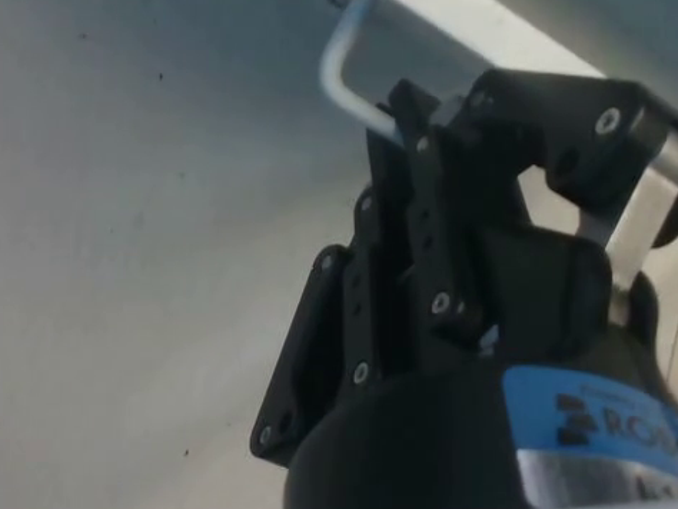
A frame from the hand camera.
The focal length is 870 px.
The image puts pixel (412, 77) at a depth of 528 mm.
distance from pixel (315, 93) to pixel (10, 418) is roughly 277 mm
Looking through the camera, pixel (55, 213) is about 506 mm away.
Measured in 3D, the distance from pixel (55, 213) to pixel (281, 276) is 143 mm.
